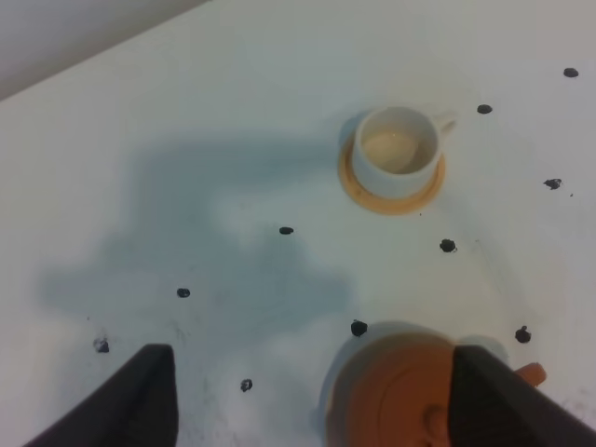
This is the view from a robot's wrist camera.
**Give the 3D distance separating the spot at (x=27, y=284) and the spot at (x=112, y=304). Reply in plain English.**
About 6.4 centimetres apart.

**From the camera, how far is the spot at (x=112, y=304)? Reply in plain English.**
About 38.7 centimetres from the camera.

**Depth of the spot at (x=27, y=284) from the viewer? Reply in plain English.**
Somewhere near 39.8 centimetres.

**Can you tell how far the spot at (x=103, y=332) is from the camera? Reply in plain English.**
Roughly 37.9 centimetres.

**how far away is the spot at (x=236, y=96) from the spot at (x=520, y=191)
Reply in plain English.**
Close to 22.6 centimetres.

**Which lies at a shorter distance from the camera: the spot at (x=575, y=242) or the spot at (x=236, y=96)? Reply in plain English.**
It's the spot at (x=575, y=242).

**Along the viewing direction, how far away is the spot at (x=520, y=191)? Reply in plain English.**
Its depth is about 40.1 centimetres.

